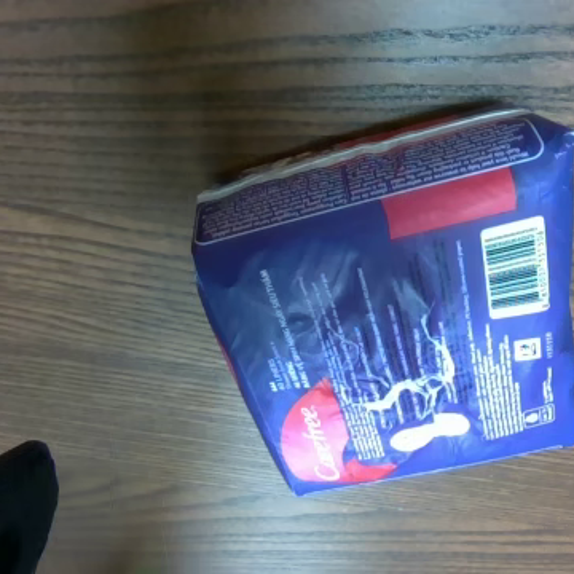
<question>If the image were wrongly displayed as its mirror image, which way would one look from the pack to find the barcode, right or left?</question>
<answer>left</answer>
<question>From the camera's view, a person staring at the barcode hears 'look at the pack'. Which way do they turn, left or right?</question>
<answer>left</answer>
